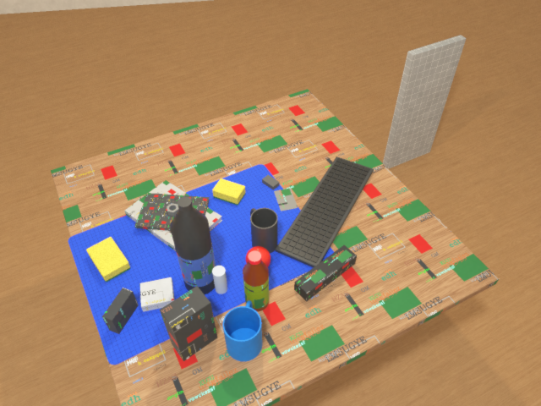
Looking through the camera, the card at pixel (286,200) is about 1.45 meters away.
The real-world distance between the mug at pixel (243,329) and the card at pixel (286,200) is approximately 0.45 meters.
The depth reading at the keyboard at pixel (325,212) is 1.39 meters.
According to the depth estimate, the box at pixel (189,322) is 1.02 meters from the camera.
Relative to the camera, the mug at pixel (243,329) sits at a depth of 1.16 meters.
